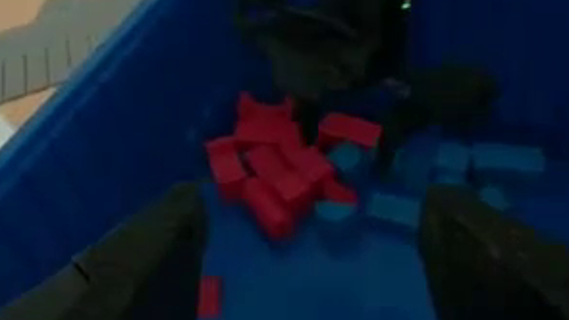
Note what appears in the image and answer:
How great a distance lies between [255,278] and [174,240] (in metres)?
0.493

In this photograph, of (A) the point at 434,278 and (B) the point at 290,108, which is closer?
(A) the point at 434,278

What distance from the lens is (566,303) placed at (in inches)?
2.71

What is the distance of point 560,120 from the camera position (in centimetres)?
55.2

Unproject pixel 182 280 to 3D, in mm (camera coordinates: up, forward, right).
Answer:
(-16, 86, -14)

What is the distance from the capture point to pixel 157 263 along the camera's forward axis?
0.075 meters

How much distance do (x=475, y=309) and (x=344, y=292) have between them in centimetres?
46.7

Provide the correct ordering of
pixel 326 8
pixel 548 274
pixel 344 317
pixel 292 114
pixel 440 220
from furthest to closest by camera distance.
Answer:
pixel 292 114
pixel 344 317
pixel 326 8
pixel 440 220
pixel 548 274

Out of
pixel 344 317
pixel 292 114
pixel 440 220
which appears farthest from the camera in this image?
pixel 292 114

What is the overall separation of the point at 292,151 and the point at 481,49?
0.202 metres

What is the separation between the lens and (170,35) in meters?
0.544

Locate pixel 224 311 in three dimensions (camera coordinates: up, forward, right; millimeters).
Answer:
(-129, 549, -52)

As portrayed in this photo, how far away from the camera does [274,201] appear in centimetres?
59.1

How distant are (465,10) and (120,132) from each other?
0.304 metres

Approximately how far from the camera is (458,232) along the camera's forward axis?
92mm

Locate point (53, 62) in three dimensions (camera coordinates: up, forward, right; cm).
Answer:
(13.8, 86.5, -32.9)

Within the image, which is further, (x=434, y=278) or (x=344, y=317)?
(x=344, y=317)

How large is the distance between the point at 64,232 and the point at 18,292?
0.054m

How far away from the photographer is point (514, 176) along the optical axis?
57.1 centimetres

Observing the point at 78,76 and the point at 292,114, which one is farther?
the point at 292,114

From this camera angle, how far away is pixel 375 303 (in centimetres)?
53.5

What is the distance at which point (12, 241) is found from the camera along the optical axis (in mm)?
427
